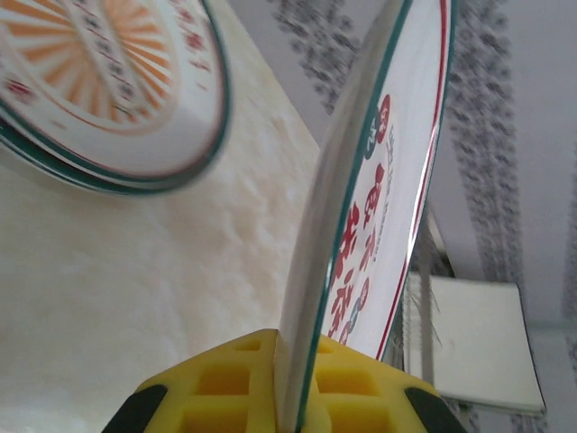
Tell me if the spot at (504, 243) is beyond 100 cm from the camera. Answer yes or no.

no

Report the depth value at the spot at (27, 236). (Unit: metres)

approximately 0.175 m

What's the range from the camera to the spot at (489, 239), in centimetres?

approximately 62.4 cm

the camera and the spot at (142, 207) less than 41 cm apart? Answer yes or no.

yes

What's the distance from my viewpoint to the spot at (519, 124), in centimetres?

approximately 42.5 cm

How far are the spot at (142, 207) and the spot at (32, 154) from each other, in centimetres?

approximately 8.5 cm

